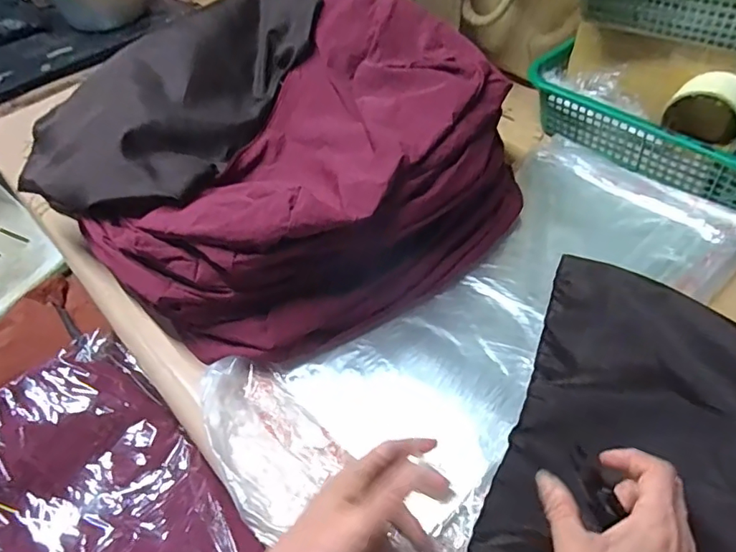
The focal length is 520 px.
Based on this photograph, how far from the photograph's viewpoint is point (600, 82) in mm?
653

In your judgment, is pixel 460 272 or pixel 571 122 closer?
pixel 460 272

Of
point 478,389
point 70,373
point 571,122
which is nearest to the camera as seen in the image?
point 478,389

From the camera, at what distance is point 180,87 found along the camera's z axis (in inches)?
21.84

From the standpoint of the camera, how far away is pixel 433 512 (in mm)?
390

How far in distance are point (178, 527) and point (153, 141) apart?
38.6 centimetres

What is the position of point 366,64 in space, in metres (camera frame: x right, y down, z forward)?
(-0.002, -0.214, 0.549)

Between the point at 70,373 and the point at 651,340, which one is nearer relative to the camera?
the point at 651,340

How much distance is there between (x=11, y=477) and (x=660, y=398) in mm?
643

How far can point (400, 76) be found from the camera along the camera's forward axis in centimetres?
52.6

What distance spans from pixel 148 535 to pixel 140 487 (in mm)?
55

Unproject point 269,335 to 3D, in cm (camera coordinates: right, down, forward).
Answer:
(-8.7, 5.4, 45.1)

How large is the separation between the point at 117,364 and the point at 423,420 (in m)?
0.400

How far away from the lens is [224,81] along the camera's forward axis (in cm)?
58.4

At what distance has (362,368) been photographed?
1.566 feet

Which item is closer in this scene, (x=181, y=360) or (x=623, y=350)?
(x=623, y=350)

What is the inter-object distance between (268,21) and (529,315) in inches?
17.53

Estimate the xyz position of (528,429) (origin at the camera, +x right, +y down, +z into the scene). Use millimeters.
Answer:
(129, 124, 408)

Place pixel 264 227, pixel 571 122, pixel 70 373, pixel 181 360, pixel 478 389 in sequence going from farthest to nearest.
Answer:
pixel 571 122 → pixel 70 373 → pixel 181 360 → pixel 478 389 → pixel 264 227

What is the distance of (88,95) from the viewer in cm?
55.0

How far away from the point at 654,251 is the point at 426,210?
0.258m

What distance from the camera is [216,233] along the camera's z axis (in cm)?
40.2

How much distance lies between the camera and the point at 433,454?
424 mm
